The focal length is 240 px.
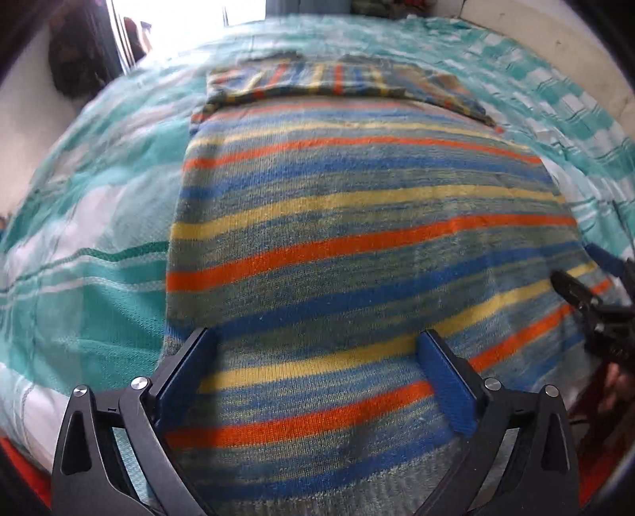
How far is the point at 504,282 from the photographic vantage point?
0.106 metres

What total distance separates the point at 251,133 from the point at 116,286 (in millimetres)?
144

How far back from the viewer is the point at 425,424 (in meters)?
0.076

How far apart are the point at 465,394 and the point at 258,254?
0.104 m

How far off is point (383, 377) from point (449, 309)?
4.6 centimetres

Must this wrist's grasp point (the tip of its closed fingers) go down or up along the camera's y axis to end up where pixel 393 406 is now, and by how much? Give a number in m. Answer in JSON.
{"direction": "down", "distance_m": 0.023}

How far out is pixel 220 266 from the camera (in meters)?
0.111

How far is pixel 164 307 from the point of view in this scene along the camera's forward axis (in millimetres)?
101

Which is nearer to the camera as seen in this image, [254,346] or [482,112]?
[254,346]

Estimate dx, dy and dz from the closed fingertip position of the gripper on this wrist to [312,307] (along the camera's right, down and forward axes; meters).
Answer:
(-0.001, -0.016, -0.028)

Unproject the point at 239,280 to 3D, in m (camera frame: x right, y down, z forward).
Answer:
(-0.034, 0.008, 0.108)

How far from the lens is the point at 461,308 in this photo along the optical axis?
10.3cm

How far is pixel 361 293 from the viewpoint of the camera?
0.348ft

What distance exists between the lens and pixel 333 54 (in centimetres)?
32.5

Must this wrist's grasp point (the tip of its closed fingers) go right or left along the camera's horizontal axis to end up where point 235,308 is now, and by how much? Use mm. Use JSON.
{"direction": "left", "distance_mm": 35}

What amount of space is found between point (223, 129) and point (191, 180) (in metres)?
0.068

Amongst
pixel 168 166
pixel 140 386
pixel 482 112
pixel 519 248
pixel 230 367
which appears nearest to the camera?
pixel 140 386

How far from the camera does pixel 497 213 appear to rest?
0.130 m

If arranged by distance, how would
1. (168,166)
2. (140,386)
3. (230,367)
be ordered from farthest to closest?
(168,166), (230,367), (140,386)

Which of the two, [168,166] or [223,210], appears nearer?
[223,210]

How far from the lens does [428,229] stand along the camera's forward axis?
0.122 meters

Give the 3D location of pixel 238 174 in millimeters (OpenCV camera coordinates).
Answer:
(-47, -55, 140)

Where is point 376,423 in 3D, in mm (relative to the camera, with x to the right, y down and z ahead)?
(24, 63, 79)

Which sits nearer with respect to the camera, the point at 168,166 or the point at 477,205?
the point at 477,205

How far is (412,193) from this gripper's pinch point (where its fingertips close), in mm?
96

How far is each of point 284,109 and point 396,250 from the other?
17.2 centimetres

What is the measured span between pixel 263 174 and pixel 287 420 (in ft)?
0.426
